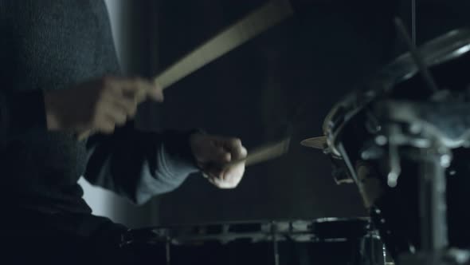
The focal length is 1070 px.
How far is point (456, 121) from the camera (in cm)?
128.4
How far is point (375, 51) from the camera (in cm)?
245.2
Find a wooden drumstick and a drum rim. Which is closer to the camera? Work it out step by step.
Wooden drumstick: pixel (264, 153), depth ≈ 182.9 cm
Drum rim: pixel (253, 235), depth ≈ 155.2 cm
Compare the depths: 155.2 < 182.9
Closer to the camera: drum rim
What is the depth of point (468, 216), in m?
1.47
